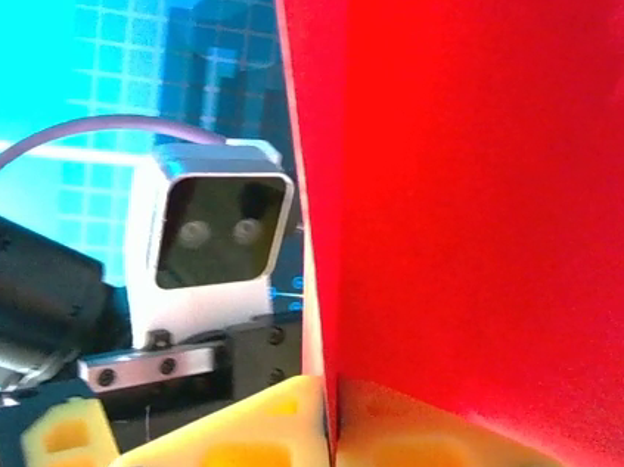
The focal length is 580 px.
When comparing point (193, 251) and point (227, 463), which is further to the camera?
point (193, 251)

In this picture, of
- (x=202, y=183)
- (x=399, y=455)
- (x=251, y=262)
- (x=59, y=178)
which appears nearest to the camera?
(x=399, y=455)

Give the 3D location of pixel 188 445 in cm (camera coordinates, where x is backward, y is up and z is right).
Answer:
(-7.1, -2.5, -1.5)

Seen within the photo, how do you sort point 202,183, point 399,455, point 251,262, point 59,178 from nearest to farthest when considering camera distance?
point 399,455, point 202,183, point 251,262, point 59,178

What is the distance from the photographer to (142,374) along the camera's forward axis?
0.194 meters

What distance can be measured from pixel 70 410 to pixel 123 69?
606mm

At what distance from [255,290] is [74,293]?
8.5 centimetres

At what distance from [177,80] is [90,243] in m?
0.228

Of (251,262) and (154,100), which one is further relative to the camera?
(154,100)

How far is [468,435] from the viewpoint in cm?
7.2

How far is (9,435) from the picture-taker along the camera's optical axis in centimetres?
14.3

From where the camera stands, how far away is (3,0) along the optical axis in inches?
25.14

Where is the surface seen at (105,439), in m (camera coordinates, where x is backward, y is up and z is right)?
(-0.150, -0.052, -0.052)

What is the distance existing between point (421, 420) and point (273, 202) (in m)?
0.120

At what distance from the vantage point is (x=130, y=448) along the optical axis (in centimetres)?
19.0

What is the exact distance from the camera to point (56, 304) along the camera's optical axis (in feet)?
0.772

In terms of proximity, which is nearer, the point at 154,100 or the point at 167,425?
the point at 167,425

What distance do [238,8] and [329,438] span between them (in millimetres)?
690

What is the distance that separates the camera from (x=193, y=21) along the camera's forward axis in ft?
2.246

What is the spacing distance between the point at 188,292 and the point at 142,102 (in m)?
0.558

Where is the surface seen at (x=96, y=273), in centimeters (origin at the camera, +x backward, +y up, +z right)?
(-25.7, -1.7, -9.5)

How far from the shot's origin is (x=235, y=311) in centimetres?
21.0

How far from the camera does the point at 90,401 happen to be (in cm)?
15.9
